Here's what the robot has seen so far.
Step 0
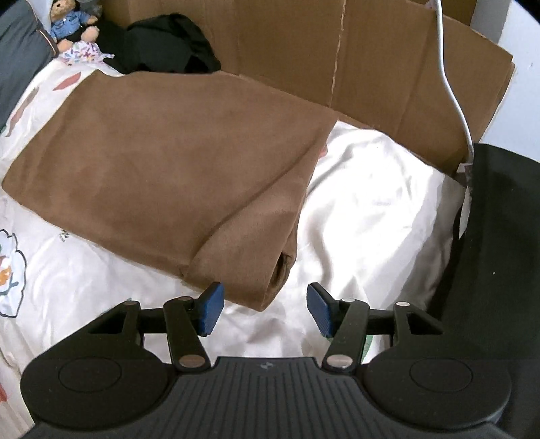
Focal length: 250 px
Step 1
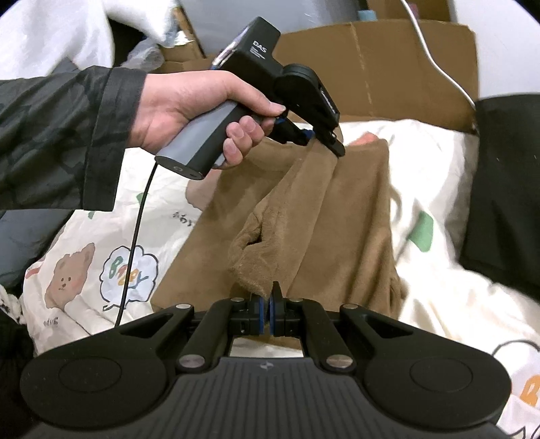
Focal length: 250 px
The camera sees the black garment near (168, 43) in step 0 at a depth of 39.1 cm.
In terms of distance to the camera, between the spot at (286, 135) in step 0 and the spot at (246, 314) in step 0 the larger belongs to the spot at (286, 135) in step 0.
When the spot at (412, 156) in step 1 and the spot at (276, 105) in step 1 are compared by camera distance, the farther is the spot at (412, 156) in step 1.
